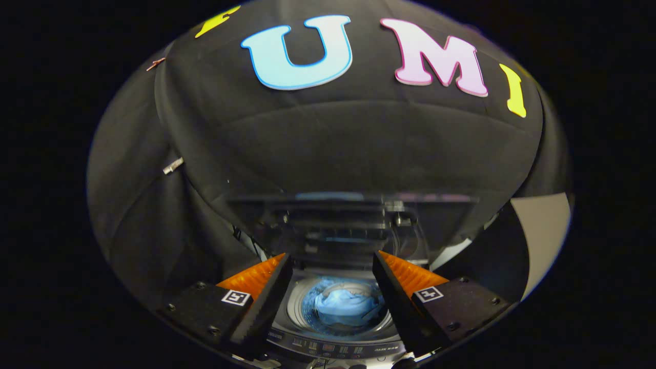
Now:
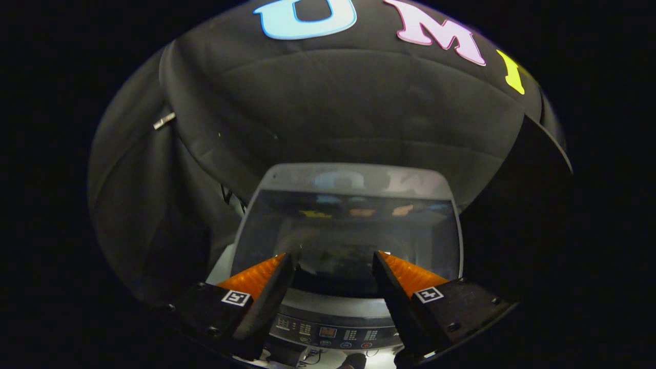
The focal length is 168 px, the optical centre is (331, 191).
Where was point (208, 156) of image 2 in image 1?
[219, 200]
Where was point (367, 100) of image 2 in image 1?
[365, 156]
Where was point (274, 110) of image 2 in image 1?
[278, 165]
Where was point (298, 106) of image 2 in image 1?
[300, 163]
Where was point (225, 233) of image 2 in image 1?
[238, 264]
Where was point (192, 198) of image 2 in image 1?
[205, 235]
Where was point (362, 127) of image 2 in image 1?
[361, 181]
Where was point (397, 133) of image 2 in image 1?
[395, 184]
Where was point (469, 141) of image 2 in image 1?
[466, 181]
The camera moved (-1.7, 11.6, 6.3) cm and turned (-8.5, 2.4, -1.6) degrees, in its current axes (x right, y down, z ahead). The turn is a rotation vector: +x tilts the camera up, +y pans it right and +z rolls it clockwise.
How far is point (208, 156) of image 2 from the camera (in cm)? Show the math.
In image 1: (219, 200)
Lens distortion: too large to triangulate
Depth by eye ≈ 58.9 cm
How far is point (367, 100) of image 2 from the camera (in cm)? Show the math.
In image 1: (365, 156)
Lens distortion: too large to triangulate
Depth by eye ≈ 42.9 cm
